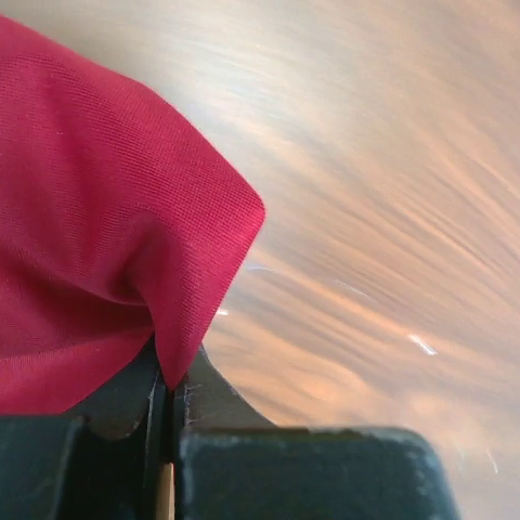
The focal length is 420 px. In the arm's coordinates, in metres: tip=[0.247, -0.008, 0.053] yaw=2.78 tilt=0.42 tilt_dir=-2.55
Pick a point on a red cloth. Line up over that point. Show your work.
Red cloth: at (44, 217)
Spot straight below the gripper: (156, 270)
Error right in the picture ≈ -0.039 m
Error up in the picture ≈ 0.041 m
Picture right, in the arm's axes = (cos(yaw), sin(yaw)) = (cos(2.78), sin(2.78)) = (-0.935, 0.354)
Picture up, in the arm's axes = (-sin(yaw), cos(yaw)) = (-0.354, -0.935)
Move = error right × picture right + error up × picture up = -0.039 × (-0.935, 0.354) + 0.041 × (-0.354, -0.935) = (0.022, -0.052) m
Goal = tip + move = (0.247, -0.008) + (0.022, -0.052) = (0.269, -0.060) m
Length of the move = √(0.022² + (-0.052)²) = 0.056 m
Lined up before moving (within 0.02 m)? 0.056 ≥ 0.02, so no
